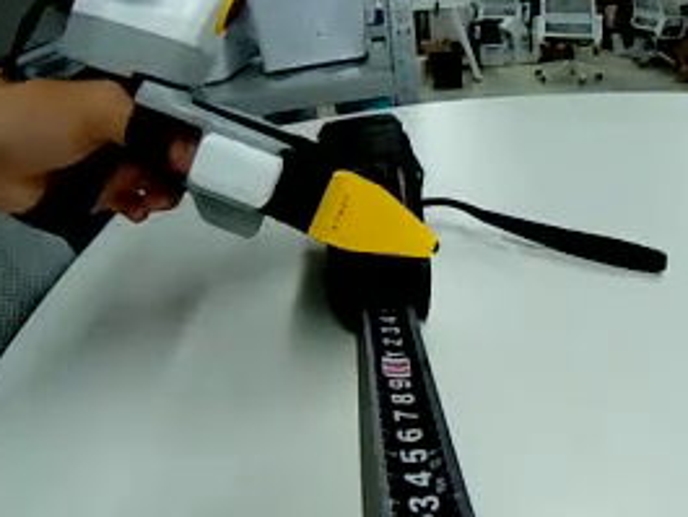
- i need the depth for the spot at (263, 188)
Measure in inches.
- about 8.5 in
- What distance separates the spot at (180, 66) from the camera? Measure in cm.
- about 21.9 cm
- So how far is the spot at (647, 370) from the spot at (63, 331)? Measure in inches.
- about 12.3 in
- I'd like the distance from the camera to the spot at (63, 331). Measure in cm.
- about 30.2 cm
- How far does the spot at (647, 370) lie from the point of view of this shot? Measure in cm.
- about 18.9 cm
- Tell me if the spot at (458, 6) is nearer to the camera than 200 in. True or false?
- true
